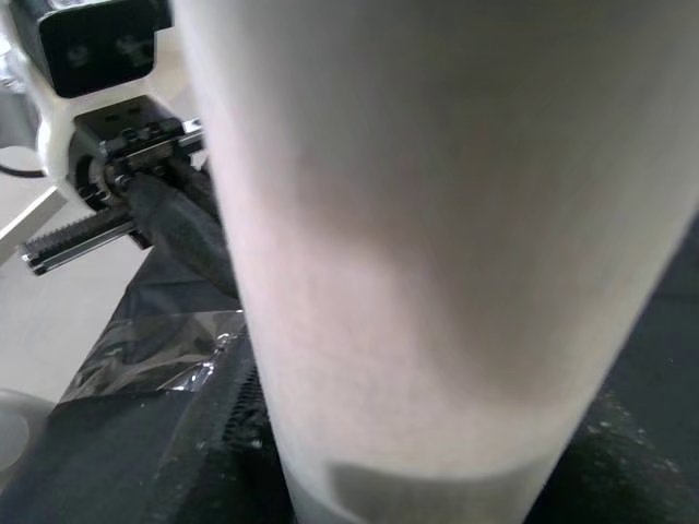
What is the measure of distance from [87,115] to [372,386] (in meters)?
0.172

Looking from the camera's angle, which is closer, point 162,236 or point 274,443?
point 274,443

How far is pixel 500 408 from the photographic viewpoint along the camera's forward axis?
0.184ft

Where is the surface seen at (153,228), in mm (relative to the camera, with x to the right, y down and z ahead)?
(-73, -11, 166)

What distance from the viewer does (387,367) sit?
0.175 ft

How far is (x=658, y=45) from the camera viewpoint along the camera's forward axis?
0.119ft

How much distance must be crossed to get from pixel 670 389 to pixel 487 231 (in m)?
0.241

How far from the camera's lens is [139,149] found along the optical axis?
0.170 m

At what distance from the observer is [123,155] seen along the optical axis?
16.9 cm

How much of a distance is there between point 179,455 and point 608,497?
0.059m

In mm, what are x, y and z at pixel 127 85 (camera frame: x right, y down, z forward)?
(-86, -66, 171)

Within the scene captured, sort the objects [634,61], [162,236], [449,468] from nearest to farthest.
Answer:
[634,61] < [449,468] < [162,236]

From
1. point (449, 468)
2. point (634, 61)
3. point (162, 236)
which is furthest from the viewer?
point (162, 236)

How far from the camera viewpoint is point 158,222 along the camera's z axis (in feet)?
0.543

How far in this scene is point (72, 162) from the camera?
178 millimetres

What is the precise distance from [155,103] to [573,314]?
179 mm

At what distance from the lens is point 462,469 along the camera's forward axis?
2.39 inches

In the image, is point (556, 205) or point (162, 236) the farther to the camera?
point (162, 236)

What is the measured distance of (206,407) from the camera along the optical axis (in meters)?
0.064

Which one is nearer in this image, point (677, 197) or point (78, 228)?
point (677, 197)

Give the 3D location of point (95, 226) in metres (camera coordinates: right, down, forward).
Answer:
(-0.100, -0.012, 0.176)

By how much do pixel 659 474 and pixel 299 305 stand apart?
5.4 centimetres
